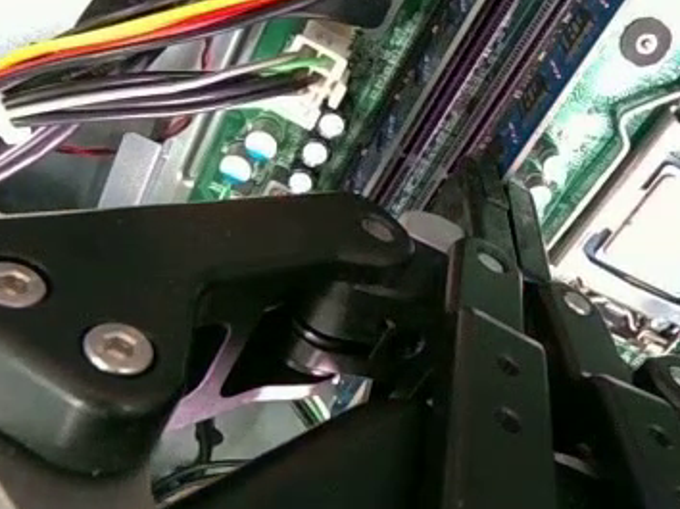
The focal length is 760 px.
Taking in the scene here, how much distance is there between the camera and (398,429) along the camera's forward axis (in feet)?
0.286

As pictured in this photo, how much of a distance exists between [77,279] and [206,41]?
0.111 meters

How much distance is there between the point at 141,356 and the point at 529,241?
3.54 inches

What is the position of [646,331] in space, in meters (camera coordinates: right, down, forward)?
(0.090, 0.023, 0.215)

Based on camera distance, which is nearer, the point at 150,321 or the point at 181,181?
the point at 150,321

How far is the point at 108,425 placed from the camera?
0.072m

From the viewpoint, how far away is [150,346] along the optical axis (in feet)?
0.259

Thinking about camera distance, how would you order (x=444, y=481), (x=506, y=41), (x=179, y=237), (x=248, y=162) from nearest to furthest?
(x=444, y=481), (x=179, y=237), (x=506, y=41), (x=248, y=162)

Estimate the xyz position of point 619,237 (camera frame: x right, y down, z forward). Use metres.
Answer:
(0.075, -0.005, 0.197)

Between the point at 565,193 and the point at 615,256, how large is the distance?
2.3 cm

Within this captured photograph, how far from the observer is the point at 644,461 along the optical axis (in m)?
0.086

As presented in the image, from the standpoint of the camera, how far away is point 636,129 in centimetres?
18.6

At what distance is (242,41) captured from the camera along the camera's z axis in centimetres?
18.1

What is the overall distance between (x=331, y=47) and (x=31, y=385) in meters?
0.111

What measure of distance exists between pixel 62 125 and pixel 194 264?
74 millimetres

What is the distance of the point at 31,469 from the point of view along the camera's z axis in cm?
7.4

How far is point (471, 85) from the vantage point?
0.181 metres

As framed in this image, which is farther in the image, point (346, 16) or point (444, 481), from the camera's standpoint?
point (346, 16)

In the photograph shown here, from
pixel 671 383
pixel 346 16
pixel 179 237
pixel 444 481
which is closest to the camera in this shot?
pixel 444 481

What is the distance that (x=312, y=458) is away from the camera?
0.258 ft

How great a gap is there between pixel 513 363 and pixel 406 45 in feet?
0.345

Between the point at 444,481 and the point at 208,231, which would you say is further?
the point at 208,231

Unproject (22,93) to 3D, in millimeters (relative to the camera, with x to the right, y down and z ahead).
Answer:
(-54, -28, 137)
